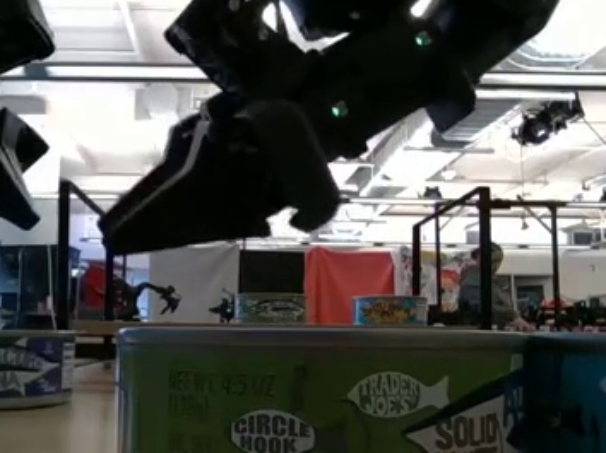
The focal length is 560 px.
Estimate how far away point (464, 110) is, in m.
0.305
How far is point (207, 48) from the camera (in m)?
0.277
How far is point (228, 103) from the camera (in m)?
0.306
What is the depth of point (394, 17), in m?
0.298
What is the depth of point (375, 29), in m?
0.296
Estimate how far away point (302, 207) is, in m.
0.225
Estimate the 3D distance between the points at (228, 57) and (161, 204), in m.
0.080
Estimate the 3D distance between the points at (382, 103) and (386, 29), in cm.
3.9
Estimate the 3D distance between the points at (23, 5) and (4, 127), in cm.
6.6
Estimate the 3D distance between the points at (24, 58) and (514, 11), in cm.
27.7
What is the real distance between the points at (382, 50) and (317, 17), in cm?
5.1
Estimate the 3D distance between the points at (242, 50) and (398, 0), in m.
0.106
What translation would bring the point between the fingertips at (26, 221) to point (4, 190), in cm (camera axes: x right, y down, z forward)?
-1.0, -1.6, -0.6
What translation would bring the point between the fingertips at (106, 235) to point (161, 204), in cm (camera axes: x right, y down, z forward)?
3.3, -1.2, -3.6
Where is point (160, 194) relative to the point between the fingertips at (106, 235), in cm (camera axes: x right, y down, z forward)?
3.3, -1.6, -3.8
